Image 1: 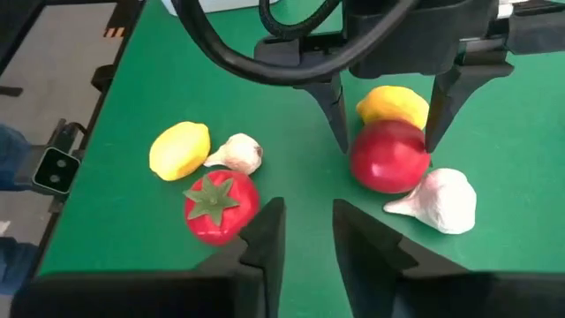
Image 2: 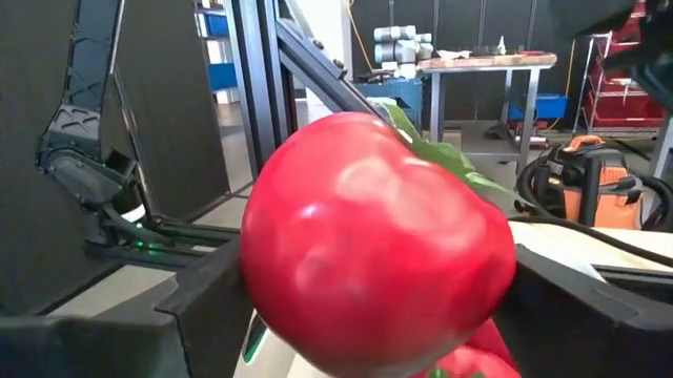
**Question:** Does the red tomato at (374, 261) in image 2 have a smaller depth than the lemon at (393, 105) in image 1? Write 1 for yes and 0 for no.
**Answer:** 1

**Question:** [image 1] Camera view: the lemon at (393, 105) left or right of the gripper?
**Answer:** right

